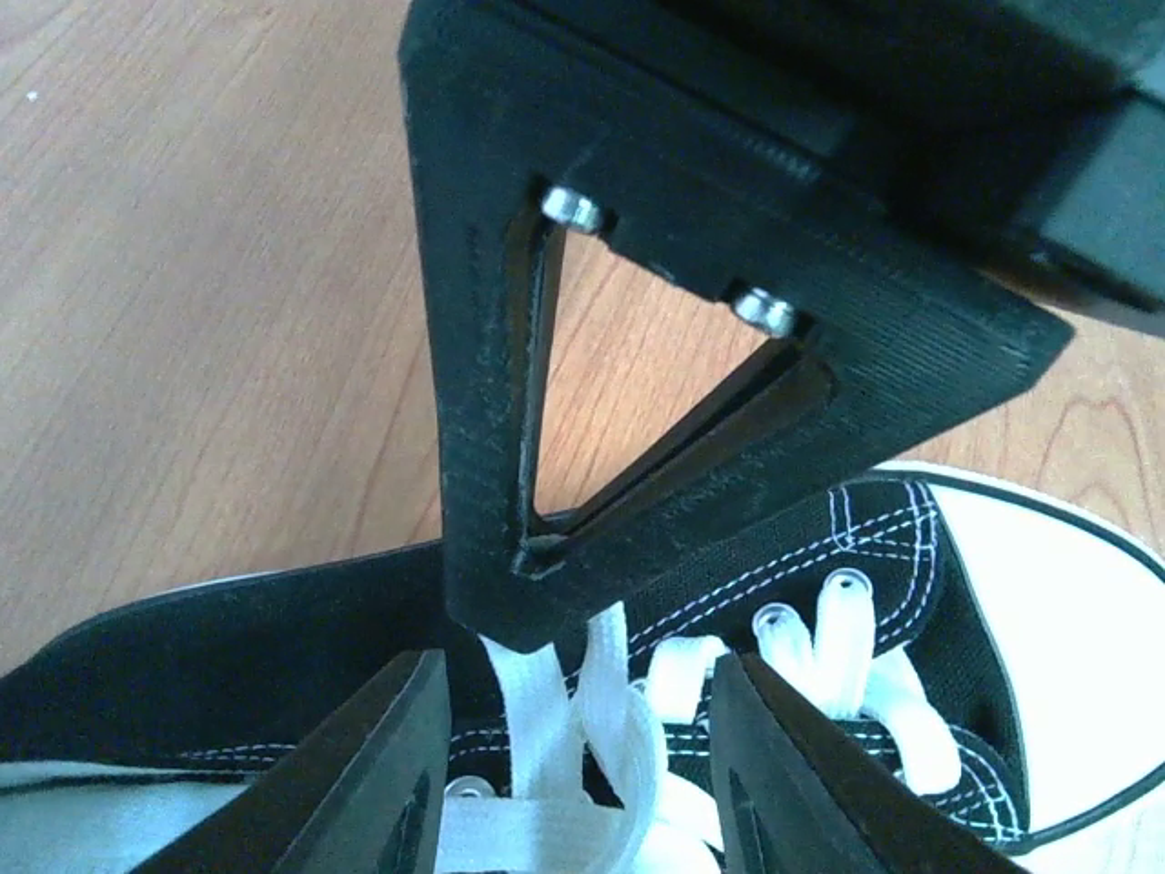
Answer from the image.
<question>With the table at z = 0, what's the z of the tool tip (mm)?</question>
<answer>The drop is 83 mm.</answer>
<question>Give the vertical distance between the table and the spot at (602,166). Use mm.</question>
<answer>It's 134 mm up.</answer>
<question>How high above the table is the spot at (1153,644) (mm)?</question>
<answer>Its height is 41 mm.</answer>
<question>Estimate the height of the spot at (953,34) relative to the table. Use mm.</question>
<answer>It's 153 mm up.</answer>
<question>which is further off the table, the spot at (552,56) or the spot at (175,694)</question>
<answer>It's the spot at (552,56).</answer>
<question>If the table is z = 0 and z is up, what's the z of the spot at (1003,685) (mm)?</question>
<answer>Its height is 44 mm.</answer>
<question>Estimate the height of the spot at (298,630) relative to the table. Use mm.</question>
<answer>Its height is 30 mm.</answer>
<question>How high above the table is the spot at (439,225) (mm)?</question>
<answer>It's 125 mm up.</answer>
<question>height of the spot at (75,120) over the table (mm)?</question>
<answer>Its height is 0 mm.</answer>
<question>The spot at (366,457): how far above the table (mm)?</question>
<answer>It's 0 mm up.</answer>
